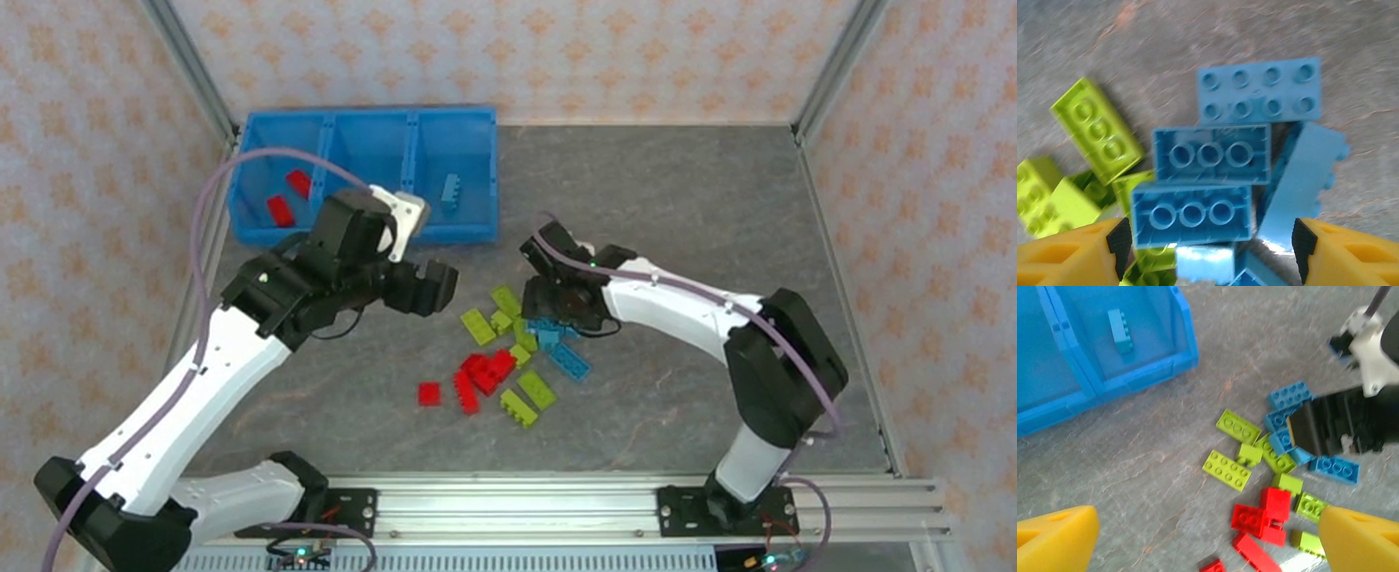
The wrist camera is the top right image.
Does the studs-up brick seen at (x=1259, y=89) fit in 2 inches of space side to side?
yes
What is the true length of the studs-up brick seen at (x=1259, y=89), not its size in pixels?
around 2.5 inches
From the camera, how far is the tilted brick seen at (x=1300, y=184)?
around 4.4 inches
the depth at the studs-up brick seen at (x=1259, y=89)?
around 4.8 inches
